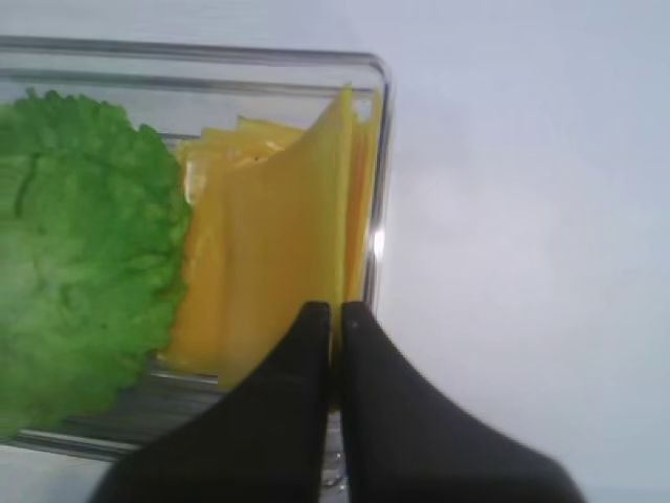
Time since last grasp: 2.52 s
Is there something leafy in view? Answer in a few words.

Yes, there is.

How far into the scene is the point at (202, 303), counting from the camera? In centimeters, please.

approx. 18.9 centimeters

I'm trying to tell which is farther from the camera, the cheese slice at (274, 253) or the point at (580, 268).

the point at (580, 268)

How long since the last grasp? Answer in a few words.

2.52 s

Which object, the point at (135, 223) or the point at (478, 104), has more distance to the camera?

the point at (478, 104)

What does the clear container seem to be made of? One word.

Plastic

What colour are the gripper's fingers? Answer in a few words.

Black

